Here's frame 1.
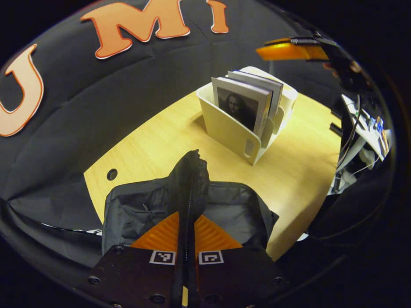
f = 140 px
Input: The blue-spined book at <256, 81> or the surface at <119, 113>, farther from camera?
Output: The surface at <119, 113>
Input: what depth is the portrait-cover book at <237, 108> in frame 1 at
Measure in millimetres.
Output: 342 mm
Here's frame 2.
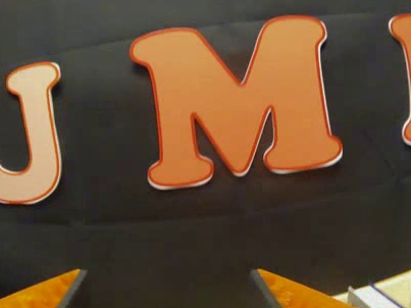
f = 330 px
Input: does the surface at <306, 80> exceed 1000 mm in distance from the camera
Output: No
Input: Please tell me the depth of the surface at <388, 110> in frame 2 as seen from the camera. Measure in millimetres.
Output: 581 mm
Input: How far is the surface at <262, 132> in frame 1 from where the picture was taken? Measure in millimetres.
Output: 403 mm
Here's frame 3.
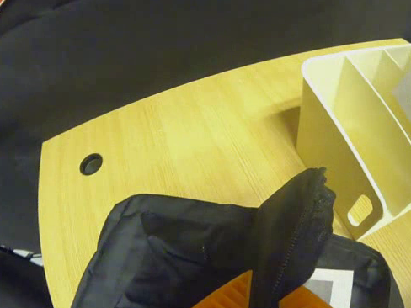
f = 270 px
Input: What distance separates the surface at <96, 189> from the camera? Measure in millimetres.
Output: 496 mm
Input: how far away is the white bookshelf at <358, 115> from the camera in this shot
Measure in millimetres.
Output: 360 mm
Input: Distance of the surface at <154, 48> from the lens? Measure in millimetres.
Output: 490 mm
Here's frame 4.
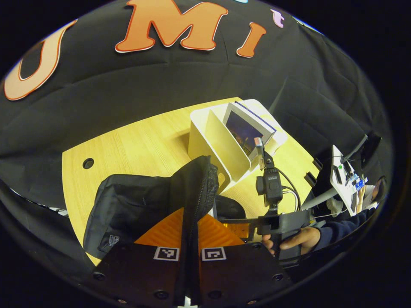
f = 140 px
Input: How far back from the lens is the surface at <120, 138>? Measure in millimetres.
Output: 498 mm
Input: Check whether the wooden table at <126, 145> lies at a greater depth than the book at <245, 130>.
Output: Yes
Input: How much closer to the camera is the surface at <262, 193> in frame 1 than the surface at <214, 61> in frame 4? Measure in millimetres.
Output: 110 mm
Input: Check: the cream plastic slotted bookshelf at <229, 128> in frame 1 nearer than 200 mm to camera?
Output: No
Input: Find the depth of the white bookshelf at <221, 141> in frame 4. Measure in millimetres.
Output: 454 mm
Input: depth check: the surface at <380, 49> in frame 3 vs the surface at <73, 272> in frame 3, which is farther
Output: The surface at <73, 272> in frame 3
